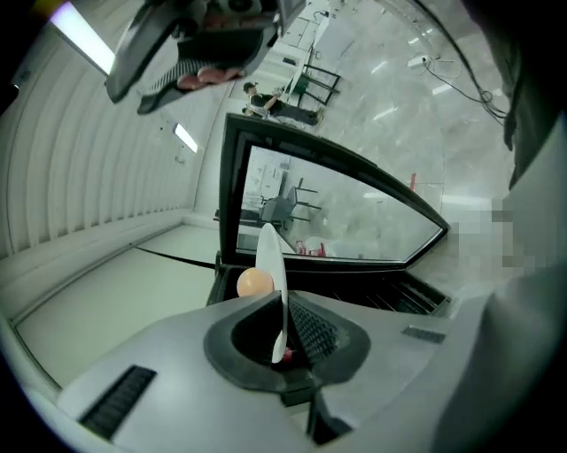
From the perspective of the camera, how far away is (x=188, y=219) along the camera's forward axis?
3.068 meters

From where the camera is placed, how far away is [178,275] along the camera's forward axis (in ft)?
3.989

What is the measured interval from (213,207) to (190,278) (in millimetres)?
3117

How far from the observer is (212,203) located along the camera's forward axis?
3860 mm

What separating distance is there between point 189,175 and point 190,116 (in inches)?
65.53

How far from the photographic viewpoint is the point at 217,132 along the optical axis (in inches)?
135.16

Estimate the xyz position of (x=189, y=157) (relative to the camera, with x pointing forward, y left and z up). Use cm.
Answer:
(306.0, 263.7, 196.0)

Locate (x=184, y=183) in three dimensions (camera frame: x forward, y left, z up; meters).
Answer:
(3.221, 2.801, 1.229)

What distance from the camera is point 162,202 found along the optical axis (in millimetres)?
2370

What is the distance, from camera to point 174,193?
9.290 ft

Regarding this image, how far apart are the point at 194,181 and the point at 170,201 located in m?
1.144

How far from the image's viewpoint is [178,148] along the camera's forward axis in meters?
2.452

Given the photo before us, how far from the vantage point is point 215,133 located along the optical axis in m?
3.431

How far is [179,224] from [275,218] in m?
3.536

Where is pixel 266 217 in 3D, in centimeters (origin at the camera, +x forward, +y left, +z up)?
(33.0, 4.2, 2.3)

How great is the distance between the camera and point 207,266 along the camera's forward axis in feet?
5.160
